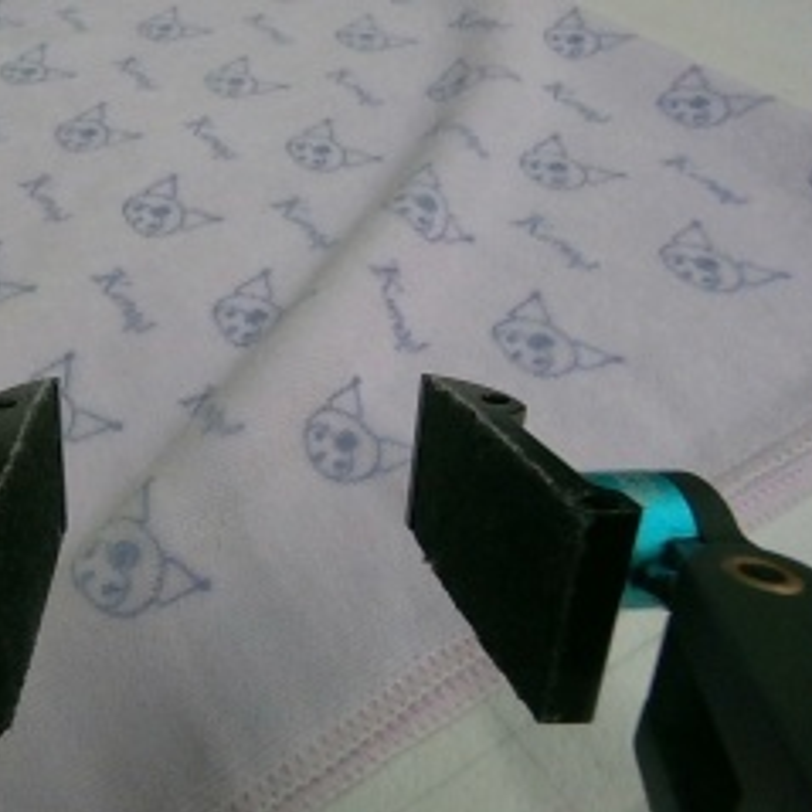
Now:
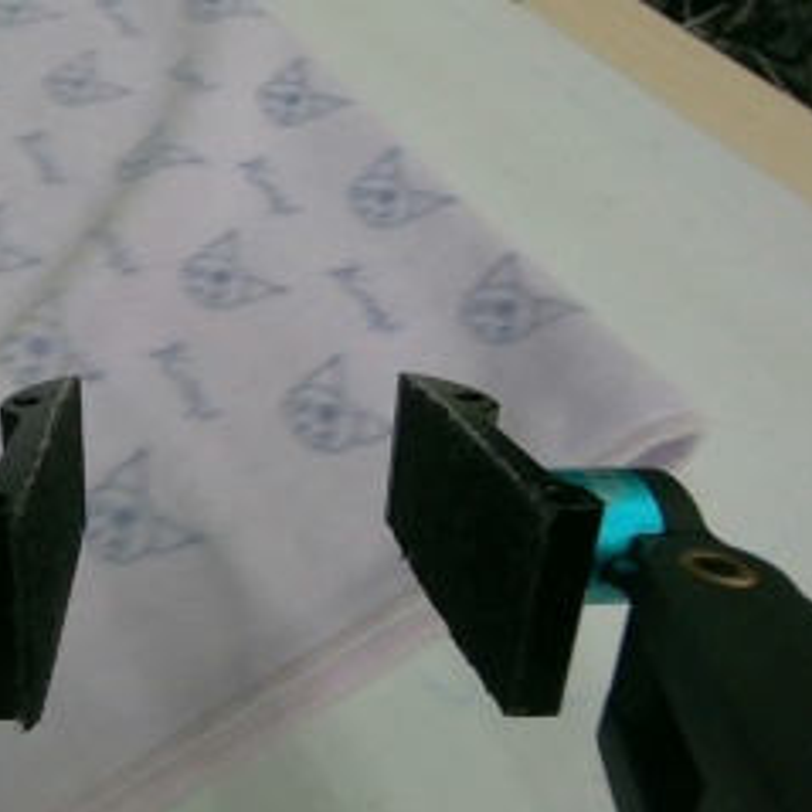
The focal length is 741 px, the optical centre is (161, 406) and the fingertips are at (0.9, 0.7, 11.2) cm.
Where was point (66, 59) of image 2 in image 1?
[349, 20]
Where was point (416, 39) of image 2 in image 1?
out of view
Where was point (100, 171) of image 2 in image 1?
[413, 95]
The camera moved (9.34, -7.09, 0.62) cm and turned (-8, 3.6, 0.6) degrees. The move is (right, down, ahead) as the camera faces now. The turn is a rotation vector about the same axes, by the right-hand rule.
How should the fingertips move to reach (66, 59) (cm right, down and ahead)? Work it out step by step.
In image 1: (349, 20)
Lens distortion: small
Without the rotation = (349, 20) rotated by (8, -3.6, -0.6) degrees = (310, -118)
Disparity in x = 310 - 66 = 244 px
Pixels from centre = 310 - 161 = 149 px
Depth = (focal length · move right - pixels from centre · move ahead) / disparity = (741 · 9.34 - 149 · 0.62) / 244 = (6920.94 - 92.38) / 244 = 6828.56 / 244 = 28.0 cm
Right of the camera = (x - centre x) · depth / focal length = (66 - 161) · 28.0 / 741 = -3.6 cm
Down from the camera = (y - centre y) · depth / focal length = (59 - 406) · 28.0 / 741 = -13.1 cm
Offset = (right, down, depth) - fingertips = (-3.6, -13.1, 28.0) - (0.9, 0.7, 11.2) = (-4.5, -13.8, 16.8) cm
Is that point where the fingertips would close? no
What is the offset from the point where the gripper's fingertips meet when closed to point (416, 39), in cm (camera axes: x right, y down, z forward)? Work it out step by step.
In image 1: out of view, so can't triangulate
Estimated depth ≈ 28.1 cm
Right of the camera ≈ 9.7 cm
Down from the camera ≈ -14.1 cm
Offset = (right, down, depth) - fingertips = (9.7, -14.1, 28.1) - (0.9, 0.7, 11.2) = (8.8, -14.8, 16.9) cm
Is that point where the fingertips would close? no
